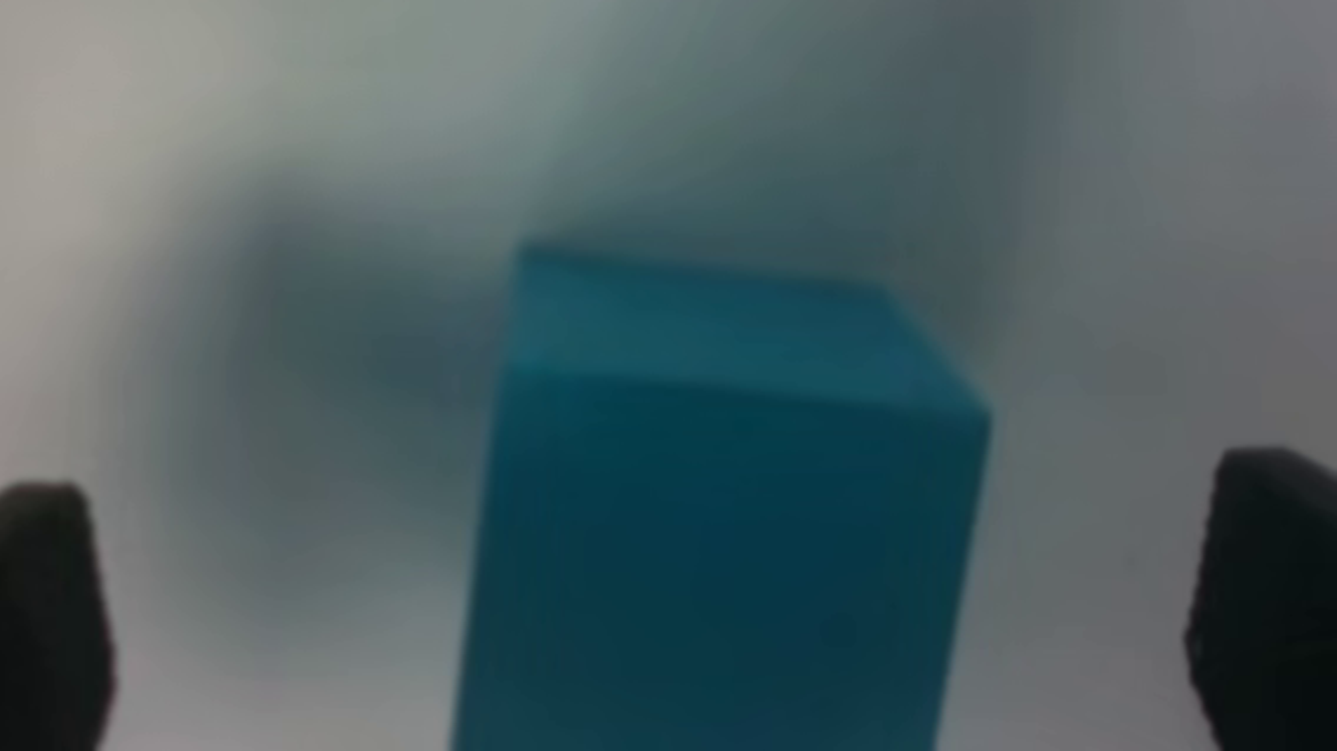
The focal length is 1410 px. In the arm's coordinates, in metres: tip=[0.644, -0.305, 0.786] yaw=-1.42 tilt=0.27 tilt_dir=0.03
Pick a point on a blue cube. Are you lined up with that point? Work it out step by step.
Blue cube: pixel (714, 514)
Going straight down, the gripper lands at: (633, 559)
Error right in the image ≈ 0.005 m
Error up in the image ≈ 0.008 m
Image right, in the arm's axes = (cos(yaw), sin(yaw)) = (cos(-1.42), sin(-1.42)) = (0.150, -0.989)
Image up, in the arm's axes = (-sin(yaw), cos(yaw)) = (0.989, 0.150)
Move = error right × image right + error up × image up = 0.005 × (0.150, -0.989) + 0.008 × (0.989, 0.150) = (0.009, -0.004) m
Target = tip + move = (0.644, -0.305) + (0.009, -0.004) = (0.653, -0.309) m
Length of the move = √(0.009² + (-0.004)²) = 0.010 m
Lined up (within 0.02 m)? 0.010 < 0.02, so yes
